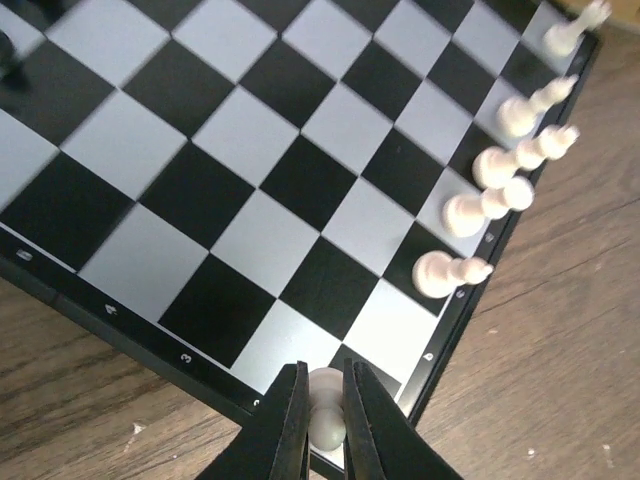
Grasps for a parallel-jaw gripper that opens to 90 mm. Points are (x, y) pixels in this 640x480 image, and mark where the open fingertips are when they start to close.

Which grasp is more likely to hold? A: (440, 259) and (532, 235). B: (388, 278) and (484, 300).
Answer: B

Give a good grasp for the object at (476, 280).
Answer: [[419, 220], [456, 333]]

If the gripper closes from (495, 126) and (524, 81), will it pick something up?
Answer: Yes

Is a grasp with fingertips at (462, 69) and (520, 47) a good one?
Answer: No

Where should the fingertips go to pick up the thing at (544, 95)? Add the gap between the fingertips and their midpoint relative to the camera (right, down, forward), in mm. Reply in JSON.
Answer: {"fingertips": [[519, 144], [526, 85]], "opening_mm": 33, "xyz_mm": [98, -64, 191]}

